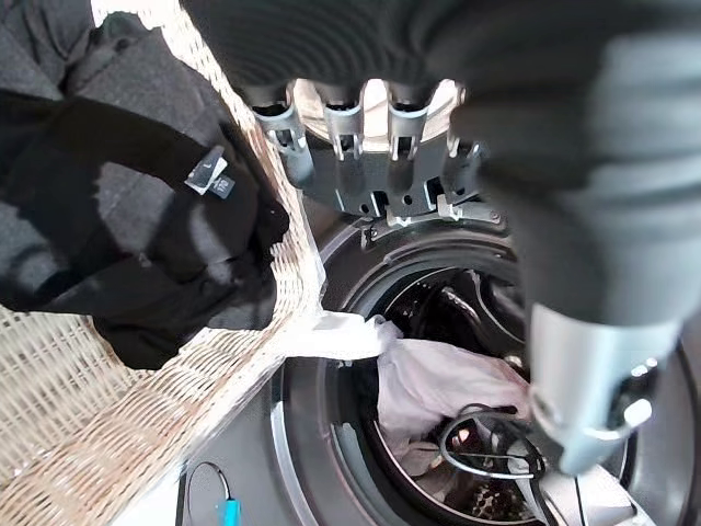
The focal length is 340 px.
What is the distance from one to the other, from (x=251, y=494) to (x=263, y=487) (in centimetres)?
2.2

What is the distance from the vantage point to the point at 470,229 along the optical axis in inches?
14.75

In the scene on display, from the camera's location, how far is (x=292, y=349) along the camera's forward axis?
32.4 centimetres

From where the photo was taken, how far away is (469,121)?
62 mm

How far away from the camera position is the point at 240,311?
0.916 ft

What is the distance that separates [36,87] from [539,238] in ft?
0.78

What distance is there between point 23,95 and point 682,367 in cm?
46.2

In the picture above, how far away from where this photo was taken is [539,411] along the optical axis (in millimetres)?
91

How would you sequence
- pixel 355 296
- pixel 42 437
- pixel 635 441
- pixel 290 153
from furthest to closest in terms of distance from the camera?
pixel 355 296
pixel 635 441
pixel 42 437
pixel 290 153

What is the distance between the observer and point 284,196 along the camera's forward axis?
296 millimetres

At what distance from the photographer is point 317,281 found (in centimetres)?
33.9

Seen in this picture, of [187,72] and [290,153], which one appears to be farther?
[187,72]

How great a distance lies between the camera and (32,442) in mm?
220

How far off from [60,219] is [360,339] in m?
0.31

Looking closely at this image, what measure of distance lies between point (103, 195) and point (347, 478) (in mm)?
389

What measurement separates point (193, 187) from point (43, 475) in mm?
209

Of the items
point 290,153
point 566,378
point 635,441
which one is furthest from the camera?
point 635,441

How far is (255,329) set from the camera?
1.016 feet

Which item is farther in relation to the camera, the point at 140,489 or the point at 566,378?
the point at 140,489

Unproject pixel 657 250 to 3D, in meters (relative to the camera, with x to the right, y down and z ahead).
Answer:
(0.048, -0.005, 0.055)

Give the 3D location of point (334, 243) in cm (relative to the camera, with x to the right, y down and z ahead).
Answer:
(-3.2, -5.0, 45.9)

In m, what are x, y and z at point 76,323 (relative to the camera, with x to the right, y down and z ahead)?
(-0.189, 0.029, 0.232)

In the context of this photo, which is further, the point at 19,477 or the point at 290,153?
the point at 19,477
